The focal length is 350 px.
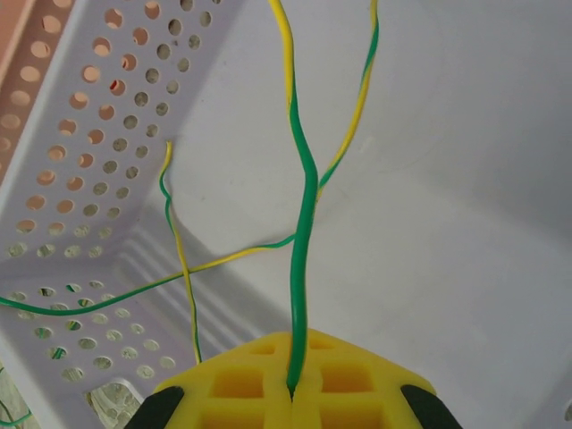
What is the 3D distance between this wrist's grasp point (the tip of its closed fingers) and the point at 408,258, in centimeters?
9.0

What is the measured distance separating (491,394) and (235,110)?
0.193 meters

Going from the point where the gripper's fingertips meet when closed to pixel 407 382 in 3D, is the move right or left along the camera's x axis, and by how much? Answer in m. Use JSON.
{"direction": "right", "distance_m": 0.021}

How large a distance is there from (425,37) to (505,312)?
0.430ft

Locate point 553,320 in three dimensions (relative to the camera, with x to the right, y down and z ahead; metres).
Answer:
(0.105, 0.042, 0.137)

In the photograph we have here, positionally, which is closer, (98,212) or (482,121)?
(482,121)

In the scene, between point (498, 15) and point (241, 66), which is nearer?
point (498, 15)

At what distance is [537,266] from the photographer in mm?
141

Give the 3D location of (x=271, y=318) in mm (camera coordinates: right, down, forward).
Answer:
(-9, 57, 191)

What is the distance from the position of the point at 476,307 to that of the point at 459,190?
51 mm

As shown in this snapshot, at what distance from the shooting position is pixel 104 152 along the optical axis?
0.197m

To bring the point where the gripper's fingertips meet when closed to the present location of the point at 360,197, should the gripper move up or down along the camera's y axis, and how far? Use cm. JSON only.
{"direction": "up", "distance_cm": 4.4}

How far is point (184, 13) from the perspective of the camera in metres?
0.192

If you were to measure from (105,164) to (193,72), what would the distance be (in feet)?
0.252

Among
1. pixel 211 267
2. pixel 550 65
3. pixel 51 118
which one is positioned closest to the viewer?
pixel 550 65

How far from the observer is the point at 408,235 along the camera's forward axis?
0.537 feet

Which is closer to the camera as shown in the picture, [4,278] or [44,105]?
[44,105]

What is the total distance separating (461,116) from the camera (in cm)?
15.8

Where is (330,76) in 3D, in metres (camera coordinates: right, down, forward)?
(0.023, -0.075, 0.188)

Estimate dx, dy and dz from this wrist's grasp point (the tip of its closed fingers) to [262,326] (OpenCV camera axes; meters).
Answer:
(-0.015, 0.026, 0.099)

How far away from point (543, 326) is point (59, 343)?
0.717 feet

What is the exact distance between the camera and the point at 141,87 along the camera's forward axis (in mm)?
195

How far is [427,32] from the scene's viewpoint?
16.8cm

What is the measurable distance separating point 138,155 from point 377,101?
14.5 centimetres

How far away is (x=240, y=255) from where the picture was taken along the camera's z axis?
0.200 metres

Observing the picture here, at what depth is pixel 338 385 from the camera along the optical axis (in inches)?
2.84

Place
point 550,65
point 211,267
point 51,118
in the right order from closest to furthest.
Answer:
point 550,65
point 51,118
point 211,267
